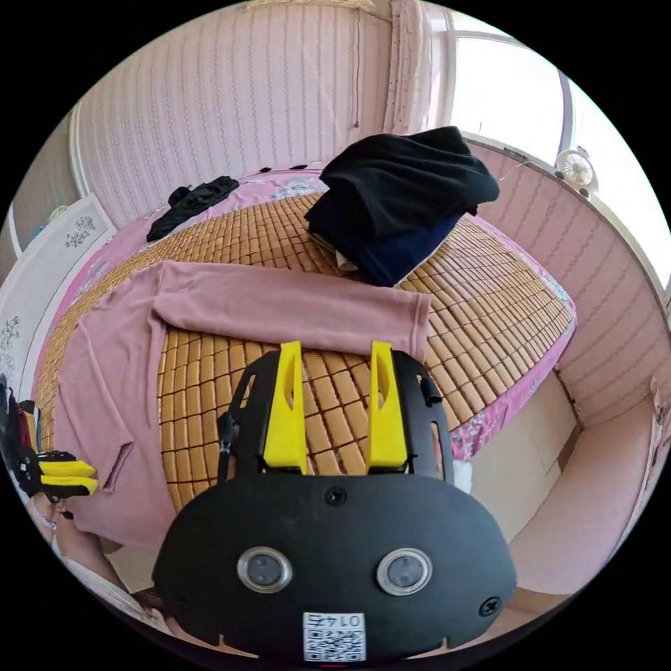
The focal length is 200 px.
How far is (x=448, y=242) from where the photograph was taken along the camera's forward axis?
0.404m

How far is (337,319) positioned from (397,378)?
0.614 ft

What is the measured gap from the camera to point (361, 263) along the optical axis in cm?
27.2

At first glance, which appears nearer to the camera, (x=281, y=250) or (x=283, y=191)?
(x=281, y=250)

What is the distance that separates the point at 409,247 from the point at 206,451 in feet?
1.268

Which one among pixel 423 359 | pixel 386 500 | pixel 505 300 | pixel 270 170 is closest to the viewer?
pixel 386 500

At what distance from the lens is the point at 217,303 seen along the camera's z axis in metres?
0.292

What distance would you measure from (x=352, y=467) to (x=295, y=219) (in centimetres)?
58.8

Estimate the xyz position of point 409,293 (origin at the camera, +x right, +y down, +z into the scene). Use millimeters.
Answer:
(106, -70, 267)

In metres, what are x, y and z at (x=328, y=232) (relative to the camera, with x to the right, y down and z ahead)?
(-0.013, -0.180, 0.294)

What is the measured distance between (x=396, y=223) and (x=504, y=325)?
247 millimetres

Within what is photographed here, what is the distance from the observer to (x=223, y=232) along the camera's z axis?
480mm

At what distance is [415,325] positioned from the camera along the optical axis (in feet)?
0.836

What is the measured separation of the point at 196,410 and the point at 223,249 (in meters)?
0.402

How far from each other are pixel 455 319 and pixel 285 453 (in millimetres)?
303

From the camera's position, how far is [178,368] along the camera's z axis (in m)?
0.241

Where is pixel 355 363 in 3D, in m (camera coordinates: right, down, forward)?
(0.024, 0.027, 0.245)

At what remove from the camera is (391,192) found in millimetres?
229

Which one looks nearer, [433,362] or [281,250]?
[433,362]

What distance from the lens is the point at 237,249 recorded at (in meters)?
0.411

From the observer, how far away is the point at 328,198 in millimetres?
288

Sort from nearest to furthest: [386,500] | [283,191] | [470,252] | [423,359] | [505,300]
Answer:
[386,500] → [423,359] → [505,300] → [470,252] → [283,191]

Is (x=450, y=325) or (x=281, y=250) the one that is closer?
(x=450, y=325)
